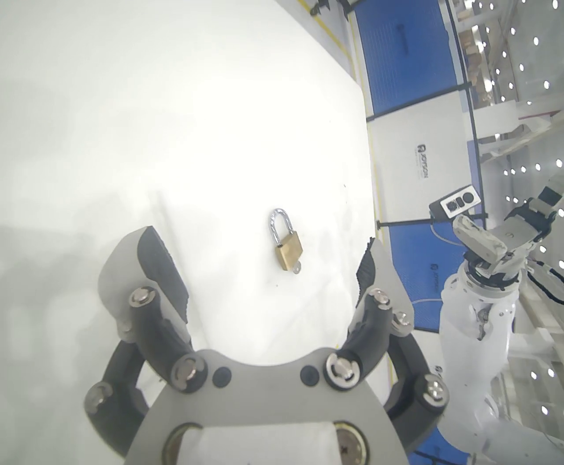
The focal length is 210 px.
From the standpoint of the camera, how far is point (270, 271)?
260 millimetres

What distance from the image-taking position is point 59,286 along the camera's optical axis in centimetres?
11.9

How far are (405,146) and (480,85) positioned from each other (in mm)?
957

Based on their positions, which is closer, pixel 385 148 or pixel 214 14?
pixel 214 14

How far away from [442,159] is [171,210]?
122.28 inches

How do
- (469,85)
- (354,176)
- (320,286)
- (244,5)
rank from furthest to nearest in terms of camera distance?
(469,85)
(354,176)
(320,286)
(244,5)

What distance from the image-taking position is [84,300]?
0.418 feet

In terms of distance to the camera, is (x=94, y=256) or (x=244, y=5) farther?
(x=244, y=5)

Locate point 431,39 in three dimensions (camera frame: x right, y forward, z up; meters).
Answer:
(1.793, 2.164, 2.195)

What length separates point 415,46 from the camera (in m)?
2.276

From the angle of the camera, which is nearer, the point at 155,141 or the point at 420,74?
the point at 155,141

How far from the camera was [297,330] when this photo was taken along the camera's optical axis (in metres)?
0.304

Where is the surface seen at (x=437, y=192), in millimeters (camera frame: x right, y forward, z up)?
(1966, 2454, 479)

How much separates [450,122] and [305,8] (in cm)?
193.2

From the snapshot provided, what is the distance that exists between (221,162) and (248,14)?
0.210m

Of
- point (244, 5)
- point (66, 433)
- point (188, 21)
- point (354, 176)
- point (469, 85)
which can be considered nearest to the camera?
point (66, 433)

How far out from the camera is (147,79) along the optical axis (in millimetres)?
161

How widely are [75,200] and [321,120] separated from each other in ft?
1.272

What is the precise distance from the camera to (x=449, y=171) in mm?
2341

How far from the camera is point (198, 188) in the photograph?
7.51 inches

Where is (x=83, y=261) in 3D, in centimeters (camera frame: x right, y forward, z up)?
(-12.1, 12.8, -1.9)

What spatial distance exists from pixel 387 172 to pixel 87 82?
3.200 metres

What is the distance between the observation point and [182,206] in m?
0.179
